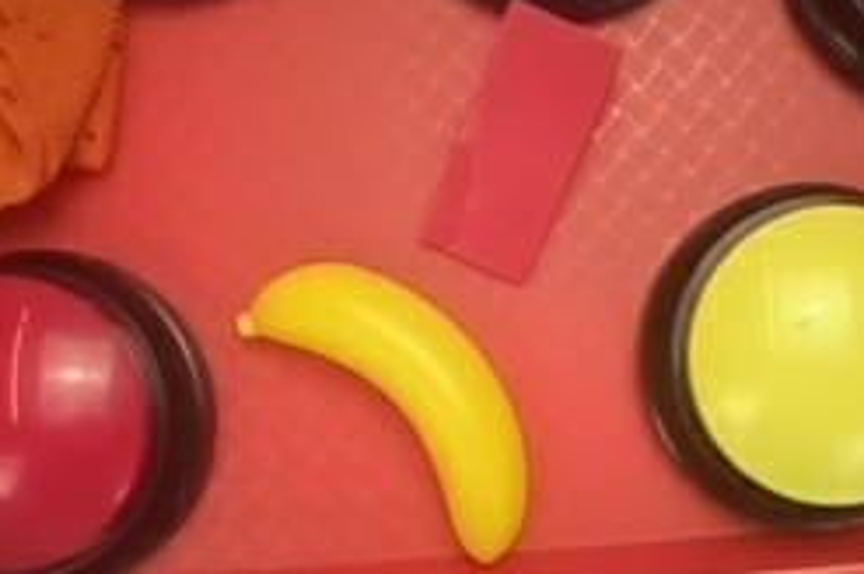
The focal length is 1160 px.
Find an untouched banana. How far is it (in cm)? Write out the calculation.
Position in the image: (407, 393)
Opposite edges: (286, 269), (528, 503)
Apparent span = sqrt((528 - 286)^2 + (503 - 269)^2) = 337 px
True span: about 8.3 cm
Distance = focal length * true span / apparent span = 1160 * 8.3 / 337 = 28.6 cm
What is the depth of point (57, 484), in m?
0.27
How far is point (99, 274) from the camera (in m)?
0.28
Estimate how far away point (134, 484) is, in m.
0.27
